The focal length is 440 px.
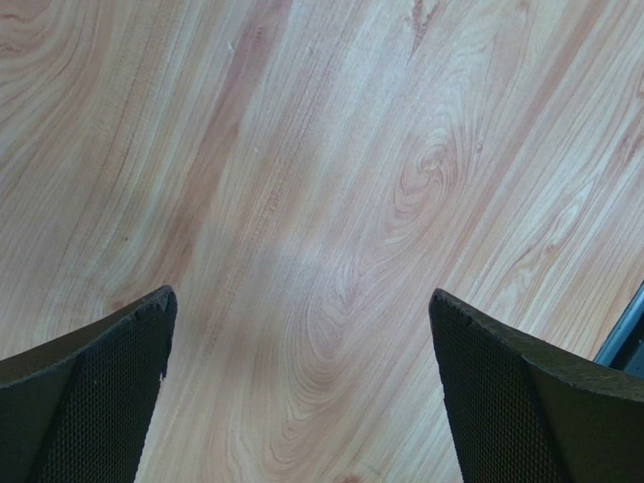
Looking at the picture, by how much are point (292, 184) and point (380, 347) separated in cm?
10.5

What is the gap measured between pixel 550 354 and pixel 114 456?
10.1 cm

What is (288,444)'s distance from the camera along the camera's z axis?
0.250 metres

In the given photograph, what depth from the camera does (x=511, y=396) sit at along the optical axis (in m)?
0.091

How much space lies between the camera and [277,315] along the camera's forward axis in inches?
8.90

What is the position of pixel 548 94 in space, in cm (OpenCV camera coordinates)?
(11.5, -7.5, 22.6)

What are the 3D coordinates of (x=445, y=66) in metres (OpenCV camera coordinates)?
(0.059, -0.083, 0.210)

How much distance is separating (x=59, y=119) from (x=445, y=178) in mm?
181

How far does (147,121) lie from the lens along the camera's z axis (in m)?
0.187

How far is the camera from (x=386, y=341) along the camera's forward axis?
0.246 meters

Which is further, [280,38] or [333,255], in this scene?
[333,255]

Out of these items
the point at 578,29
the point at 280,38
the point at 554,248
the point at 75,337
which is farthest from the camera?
the point at 554,248

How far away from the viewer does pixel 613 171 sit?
24.8 cm

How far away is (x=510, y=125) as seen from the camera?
22.6 centimetres

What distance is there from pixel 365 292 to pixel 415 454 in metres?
0.120

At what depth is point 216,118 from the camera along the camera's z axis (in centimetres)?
19.3

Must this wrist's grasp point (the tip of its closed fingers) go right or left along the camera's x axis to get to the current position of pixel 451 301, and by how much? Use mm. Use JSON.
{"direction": "right", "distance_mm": 46}

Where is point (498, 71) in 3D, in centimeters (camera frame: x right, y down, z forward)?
(8.6, -8.3, 21.6)

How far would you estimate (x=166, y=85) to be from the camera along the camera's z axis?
18.5 cm

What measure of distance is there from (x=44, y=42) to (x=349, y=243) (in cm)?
15.9

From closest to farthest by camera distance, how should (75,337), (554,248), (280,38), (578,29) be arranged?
(75,337) → (280,38) → (578,29) → (554,248)

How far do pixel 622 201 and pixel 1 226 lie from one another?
322 mm

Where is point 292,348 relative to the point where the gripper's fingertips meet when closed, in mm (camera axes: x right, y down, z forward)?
(-9, 37, 85)

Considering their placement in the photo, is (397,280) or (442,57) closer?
(442,57)

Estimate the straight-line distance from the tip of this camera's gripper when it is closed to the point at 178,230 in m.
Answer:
0.085

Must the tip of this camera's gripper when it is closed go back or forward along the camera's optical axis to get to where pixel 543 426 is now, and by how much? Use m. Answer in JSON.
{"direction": "back", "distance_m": 0.070}

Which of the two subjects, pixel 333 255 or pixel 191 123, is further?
pixel 333 255
